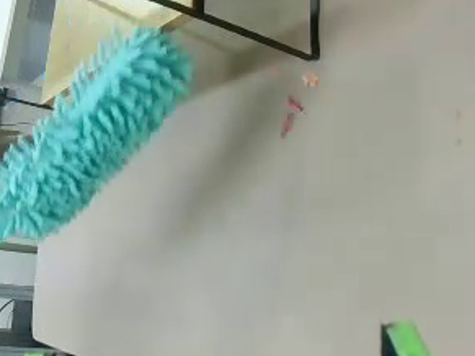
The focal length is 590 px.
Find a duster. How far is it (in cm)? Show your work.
Location: (84, 139)
Opposite edges: (40, 121), (107, 181)
Size in the image = √((107 - 40)² + (181 - 121)²) = 90 px
Actual size ≈ 9.6 cm
Distance = focal length · actual size / size in the image = 590 · 9.6 / 90 = 62.9 cm
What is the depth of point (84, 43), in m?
0.73
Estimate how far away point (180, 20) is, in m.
0.54
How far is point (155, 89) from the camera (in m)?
0.57
